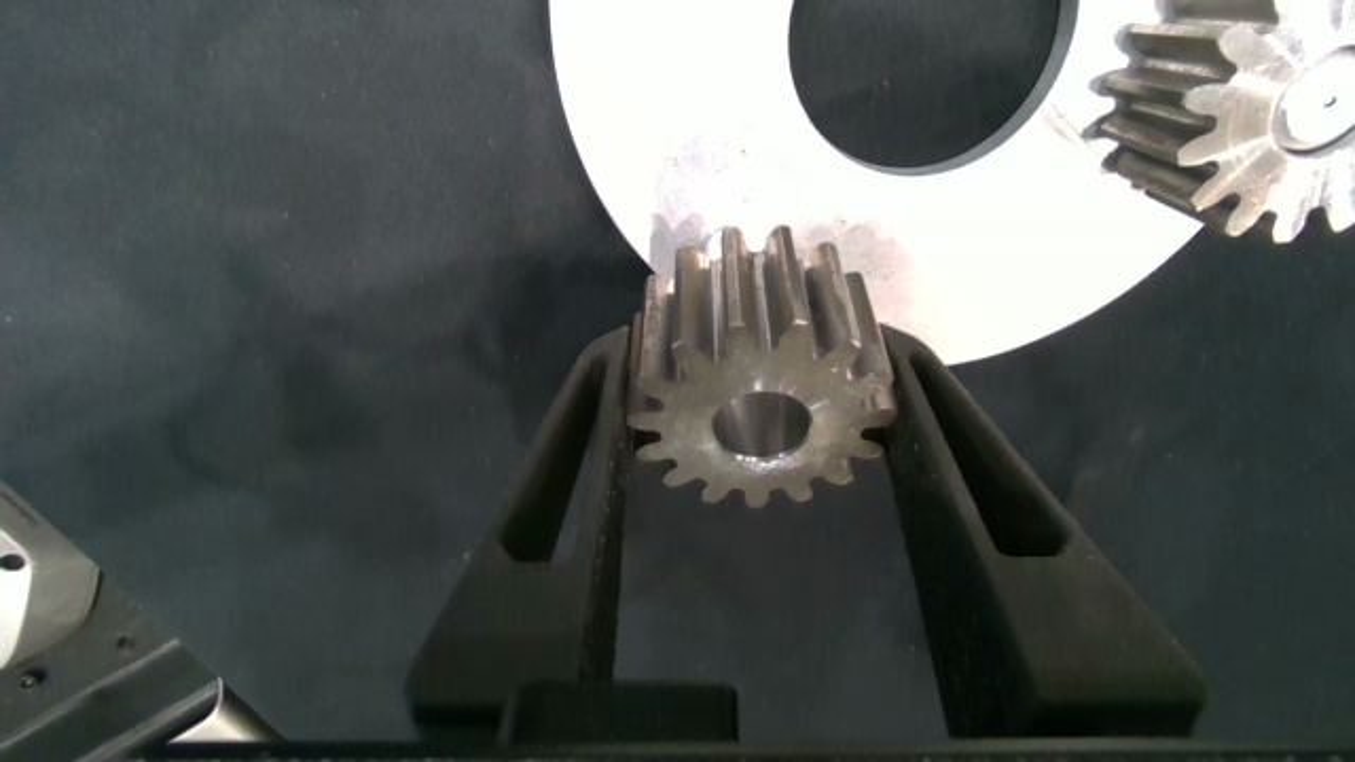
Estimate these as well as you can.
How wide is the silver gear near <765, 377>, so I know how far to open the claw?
3.7 cm.
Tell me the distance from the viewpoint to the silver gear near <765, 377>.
9.8 cm.
